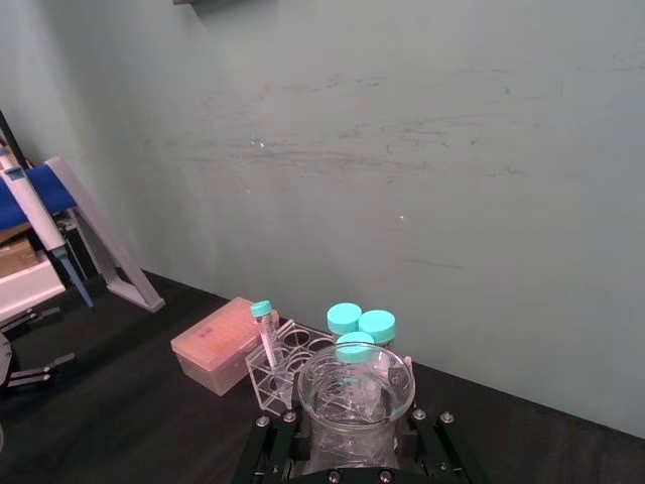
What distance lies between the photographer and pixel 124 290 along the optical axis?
0.739m

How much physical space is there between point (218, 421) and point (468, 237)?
0.472m

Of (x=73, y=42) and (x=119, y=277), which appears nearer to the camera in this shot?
(x=119, y=277)

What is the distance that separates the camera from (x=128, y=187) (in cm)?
132.1

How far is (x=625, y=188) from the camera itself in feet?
1.651

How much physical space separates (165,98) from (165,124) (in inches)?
2.91

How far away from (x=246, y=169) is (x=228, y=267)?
1.170 ft

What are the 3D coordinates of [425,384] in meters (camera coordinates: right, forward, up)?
(0.115, 0.436, -0.156)

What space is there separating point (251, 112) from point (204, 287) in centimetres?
67.9

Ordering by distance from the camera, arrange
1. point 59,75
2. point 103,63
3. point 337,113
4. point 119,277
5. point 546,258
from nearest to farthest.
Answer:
point 546,258
point 337,113
point 119,277
point 103,63
point 59,75

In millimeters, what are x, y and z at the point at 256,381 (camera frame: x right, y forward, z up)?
(-71, 432, -151)

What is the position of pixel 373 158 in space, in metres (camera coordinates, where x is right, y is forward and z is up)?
(0.091, 0.705, 0.149)

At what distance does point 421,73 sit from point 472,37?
83 mm

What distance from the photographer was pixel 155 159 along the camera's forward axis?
1139 mm

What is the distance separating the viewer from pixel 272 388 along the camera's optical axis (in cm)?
43.0

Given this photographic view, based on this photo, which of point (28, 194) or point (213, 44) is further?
point (213, 44)

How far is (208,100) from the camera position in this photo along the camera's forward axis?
89.4 centimetres

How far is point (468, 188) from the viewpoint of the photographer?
626 mm

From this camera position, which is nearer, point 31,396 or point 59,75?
point 31,396

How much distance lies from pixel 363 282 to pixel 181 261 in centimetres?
73.1

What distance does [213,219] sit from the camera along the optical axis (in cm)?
109.5

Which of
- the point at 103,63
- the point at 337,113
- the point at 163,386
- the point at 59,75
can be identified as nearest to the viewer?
the point at 163,386

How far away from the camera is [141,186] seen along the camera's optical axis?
4.136ft
